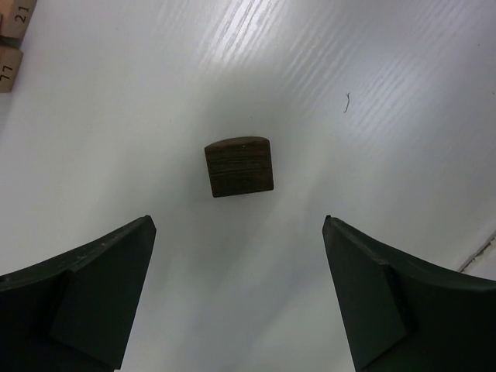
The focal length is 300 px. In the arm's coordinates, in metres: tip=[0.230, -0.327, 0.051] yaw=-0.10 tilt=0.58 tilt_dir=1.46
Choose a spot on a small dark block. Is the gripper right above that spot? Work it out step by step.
Small dark block: pixel (238, 162)
Where the gripper would land: (239, 196)
Gap right in the image ≈ -0.001 m
Gap up in the image ≈ 0.026 m
Image right, in the arm's axes = (cos(yaw), sin(yaw)) = (cos(-0.10), sin(-0.10)) = (0.995, -0.100)
Image up, in the arm's axes = (-sin(yaw), cos(yaw)) = (0.100, 0.995)
Move = gap right · image right + gap up · image up = -0.001 · (0.995, -0.100) + 0.026 · (0.100, 0.995) = (0.002, 0.026) m
New position = tip + move = (0.230, -0.327) + (0.002, 0.026) = (0.232, -0.301) m
Length of the move = √(0.002² + 0.026²) = 0.026 m
Lined up (within 0.02 m)? 0.026 ≥ 0.02, so no
